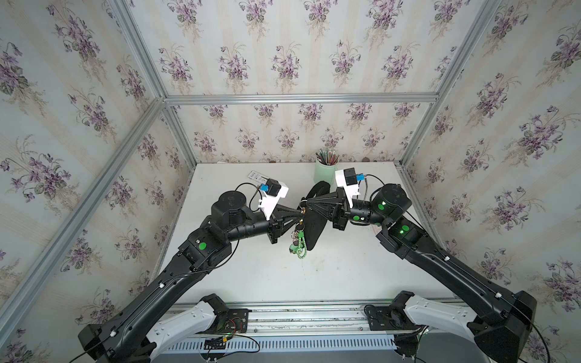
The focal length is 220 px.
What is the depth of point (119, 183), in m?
0.750
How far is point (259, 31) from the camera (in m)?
0.803
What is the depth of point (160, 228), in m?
0.969
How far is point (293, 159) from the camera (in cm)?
125.9
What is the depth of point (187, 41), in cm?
81.6
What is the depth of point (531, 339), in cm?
63.2
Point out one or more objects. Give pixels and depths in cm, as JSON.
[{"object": "green charm keychain", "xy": [300, 250], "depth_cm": 62.7}, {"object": "black knitted shoulder bag", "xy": [313, 224], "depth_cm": 55.7}, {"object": "green pencil cup", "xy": [321, 171], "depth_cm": 105.5}, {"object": "aluminium base rail", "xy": [428, 303], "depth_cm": 59.6}, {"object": "aluminium frame profile", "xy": [377, 96], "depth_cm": 96.4}, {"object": "small circuit board", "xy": [214, 344], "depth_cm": 72.6}]
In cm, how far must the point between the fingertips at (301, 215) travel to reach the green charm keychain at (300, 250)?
11.0
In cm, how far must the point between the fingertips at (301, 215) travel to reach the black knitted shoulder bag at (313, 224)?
4.8
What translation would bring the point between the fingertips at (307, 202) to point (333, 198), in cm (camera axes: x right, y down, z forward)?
6.4, -1.2, -2.3
